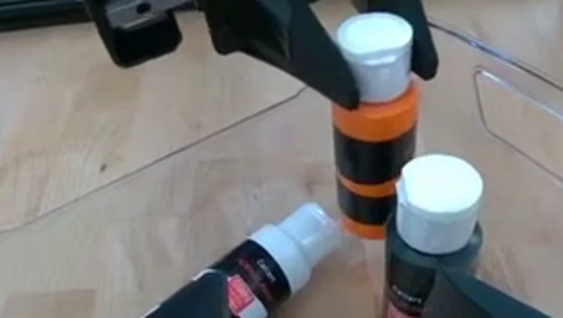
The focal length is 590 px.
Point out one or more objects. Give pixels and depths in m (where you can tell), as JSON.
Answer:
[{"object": "orange paint bottle", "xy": [376, 129], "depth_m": 0.192}, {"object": "dark paint bottle", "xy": [428, 259]}]

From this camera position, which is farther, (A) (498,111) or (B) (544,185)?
(A) (498,111)

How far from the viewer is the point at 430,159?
195 mm

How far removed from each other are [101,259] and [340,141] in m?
0.166

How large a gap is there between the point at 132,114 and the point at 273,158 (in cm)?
11.2

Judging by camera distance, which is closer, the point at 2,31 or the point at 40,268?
the point at 40,268

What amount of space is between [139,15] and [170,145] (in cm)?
14.1

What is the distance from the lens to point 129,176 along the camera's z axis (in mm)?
355

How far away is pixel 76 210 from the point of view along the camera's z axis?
1.103 ft

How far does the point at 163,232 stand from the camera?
318 millimetres

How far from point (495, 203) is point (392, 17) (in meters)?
0.156

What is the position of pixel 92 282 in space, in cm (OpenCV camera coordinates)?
(-9.7, 6.4, 29.6)

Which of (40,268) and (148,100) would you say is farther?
(148,100)

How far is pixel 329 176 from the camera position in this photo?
33.9 cm

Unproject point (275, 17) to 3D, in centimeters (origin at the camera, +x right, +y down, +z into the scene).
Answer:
(-0.2, -4.7, 19.6)

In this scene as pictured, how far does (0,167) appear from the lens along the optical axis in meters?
0.372

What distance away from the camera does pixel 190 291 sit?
9.5cm

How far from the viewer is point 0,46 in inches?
19.27
